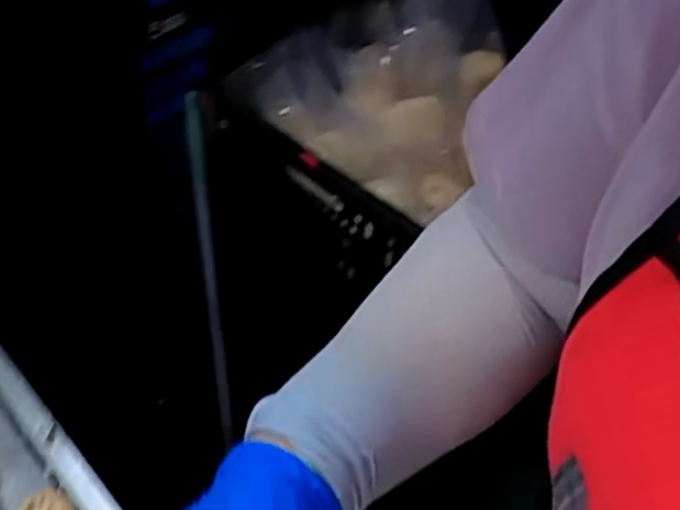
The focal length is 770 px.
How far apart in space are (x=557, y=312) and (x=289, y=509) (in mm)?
186

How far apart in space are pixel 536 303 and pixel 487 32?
711mm

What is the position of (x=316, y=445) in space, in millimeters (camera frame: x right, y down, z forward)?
(-11, 80, 329)

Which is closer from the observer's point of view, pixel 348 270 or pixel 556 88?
pixel 556 88

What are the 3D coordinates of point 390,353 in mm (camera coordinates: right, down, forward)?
(23, 49, 396)

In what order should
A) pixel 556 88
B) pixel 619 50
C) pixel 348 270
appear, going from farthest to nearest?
pixel 348 270, pixel 556 88, pixel 619 50

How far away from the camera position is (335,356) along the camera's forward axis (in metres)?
0.391

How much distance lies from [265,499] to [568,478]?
4.48 inches

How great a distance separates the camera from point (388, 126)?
961 mm

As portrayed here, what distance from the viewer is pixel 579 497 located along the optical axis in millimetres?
300

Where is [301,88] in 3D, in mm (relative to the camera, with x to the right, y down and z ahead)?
(-50, -201, 930)

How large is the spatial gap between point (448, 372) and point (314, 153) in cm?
46.2

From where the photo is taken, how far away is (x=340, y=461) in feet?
1.087

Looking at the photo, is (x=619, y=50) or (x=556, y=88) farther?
(x=556, y=88)

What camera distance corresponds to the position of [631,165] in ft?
0.949

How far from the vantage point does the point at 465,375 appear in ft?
1.309

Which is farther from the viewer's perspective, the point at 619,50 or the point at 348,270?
the point at 348,270

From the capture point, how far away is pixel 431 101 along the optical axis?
0.984 metres

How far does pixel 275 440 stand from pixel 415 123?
703 millimetres

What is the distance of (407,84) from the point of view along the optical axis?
96.2cm

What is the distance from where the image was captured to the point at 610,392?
28.9cm

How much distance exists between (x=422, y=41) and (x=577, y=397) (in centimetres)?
73.3

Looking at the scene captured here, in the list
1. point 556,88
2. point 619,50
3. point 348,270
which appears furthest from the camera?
point 348,270
